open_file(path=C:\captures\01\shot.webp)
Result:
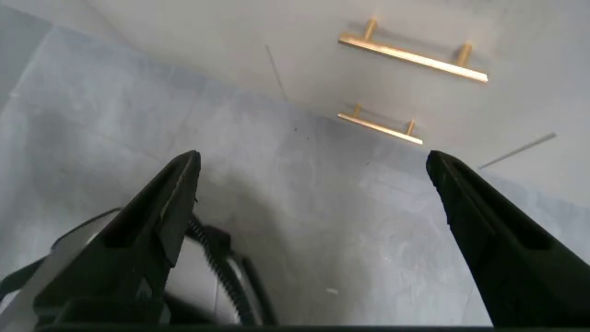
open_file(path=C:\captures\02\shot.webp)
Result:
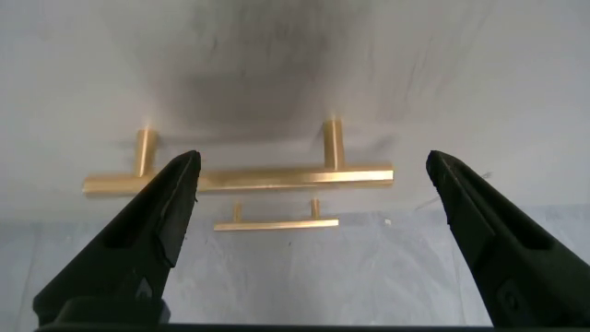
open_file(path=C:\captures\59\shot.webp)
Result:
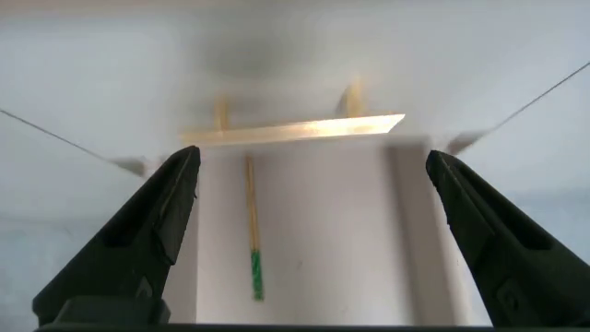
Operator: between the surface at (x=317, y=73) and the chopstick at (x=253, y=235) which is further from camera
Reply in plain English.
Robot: My answer is the chopstick at (x=253, y=235).
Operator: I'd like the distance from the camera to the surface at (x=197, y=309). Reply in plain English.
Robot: About 45.2 centimeters.
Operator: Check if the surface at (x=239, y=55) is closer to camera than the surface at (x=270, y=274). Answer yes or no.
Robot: Yes
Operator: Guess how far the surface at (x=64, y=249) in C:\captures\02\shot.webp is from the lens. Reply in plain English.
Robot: The depth is 57.2 centimeters.
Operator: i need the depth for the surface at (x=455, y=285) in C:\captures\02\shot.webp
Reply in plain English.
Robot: Estimated at 51.0 centimeters.
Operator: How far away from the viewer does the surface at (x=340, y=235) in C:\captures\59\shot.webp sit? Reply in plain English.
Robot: Estimated at 48.1 centimeters.
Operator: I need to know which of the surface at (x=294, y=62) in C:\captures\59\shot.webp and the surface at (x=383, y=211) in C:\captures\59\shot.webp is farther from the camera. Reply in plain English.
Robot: The surface at (x=383, y=211) in C:\captures\59\shot.webp, it's more distant.
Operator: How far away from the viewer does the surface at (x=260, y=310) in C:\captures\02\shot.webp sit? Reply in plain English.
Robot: Roughly 51.8 centimeters from the viewpoint.
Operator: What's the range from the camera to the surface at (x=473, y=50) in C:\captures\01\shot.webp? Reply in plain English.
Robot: 27.6 centimeters or so.
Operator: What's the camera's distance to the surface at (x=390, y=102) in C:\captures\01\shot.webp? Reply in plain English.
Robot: The surface at (x=390, y=102) in C:\captures\01\shot.webp sits about 42.0 centimeters away.
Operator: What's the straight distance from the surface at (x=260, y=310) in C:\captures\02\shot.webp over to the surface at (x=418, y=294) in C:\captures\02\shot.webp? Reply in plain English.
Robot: 26.9 centimeters
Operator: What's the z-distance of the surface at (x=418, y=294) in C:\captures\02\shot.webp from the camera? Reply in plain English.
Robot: About 50.8 centimeters from the camera.
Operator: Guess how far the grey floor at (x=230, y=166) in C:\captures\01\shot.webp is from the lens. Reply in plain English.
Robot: Approximately 76.8 centimeters.
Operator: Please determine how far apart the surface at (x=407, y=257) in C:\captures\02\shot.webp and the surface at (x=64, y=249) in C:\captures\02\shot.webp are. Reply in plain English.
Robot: Just about 63.5 centimeters.
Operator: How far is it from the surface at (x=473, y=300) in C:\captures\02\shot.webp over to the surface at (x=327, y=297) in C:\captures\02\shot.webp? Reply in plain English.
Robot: Just about 24.3 centimeters.
